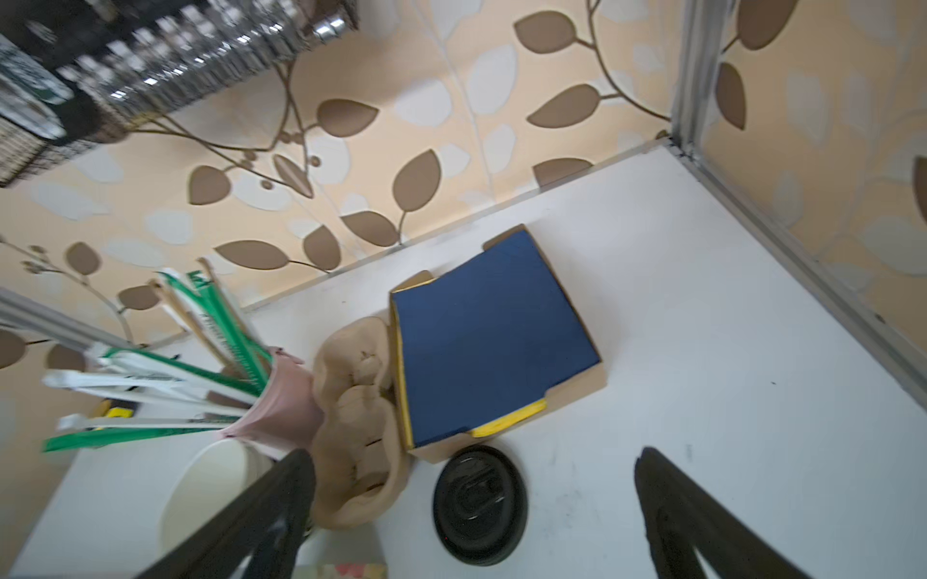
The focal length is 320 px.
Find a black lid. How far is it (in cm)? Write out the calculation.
Position in the image: (481, 497)
Edges: (433, 498), (526, 512)
Size in the image = √((526 − 433)² + (512 − 498)²) = 94 px
Actual size ≈ 8.9 cm
Distance from the camera = focal length × actual size / size in the image = 320 × 8.9 / 94 = 30.3 cm
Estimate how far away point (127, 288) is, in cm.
61.0
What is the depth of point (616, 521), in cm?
27.7
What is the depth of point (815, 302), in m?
0.312
